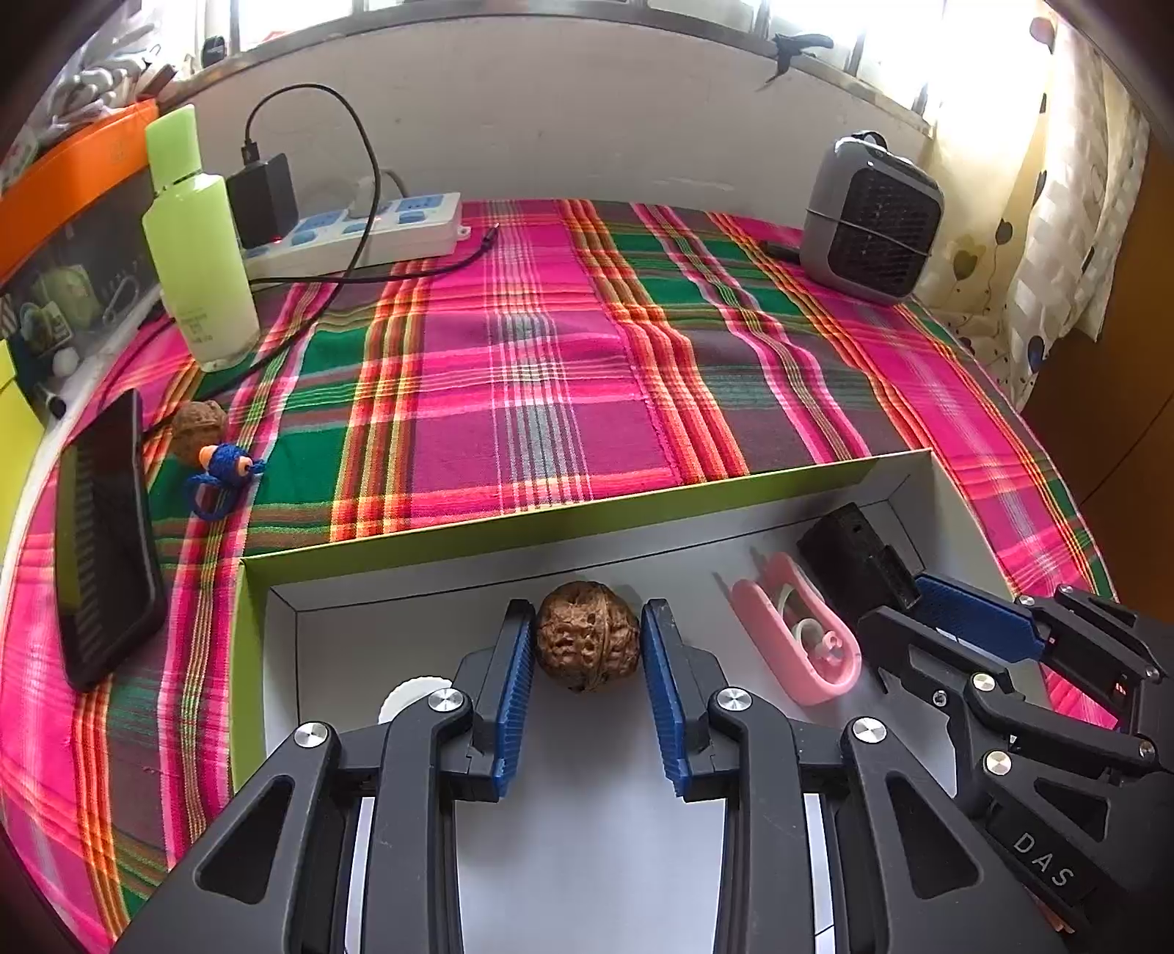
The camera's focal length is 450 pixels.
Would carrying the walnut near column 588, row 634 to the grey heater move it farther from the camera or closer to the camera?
farther
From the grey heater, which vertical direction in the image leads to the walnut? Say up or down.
down
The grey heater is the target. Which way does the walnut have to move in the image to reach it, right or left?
right
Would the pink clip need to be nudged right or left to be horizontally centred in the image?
left
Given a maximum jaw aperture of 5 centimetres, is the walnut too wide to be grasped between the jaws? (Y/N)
N.
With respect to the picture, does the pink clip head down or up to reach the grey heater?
up
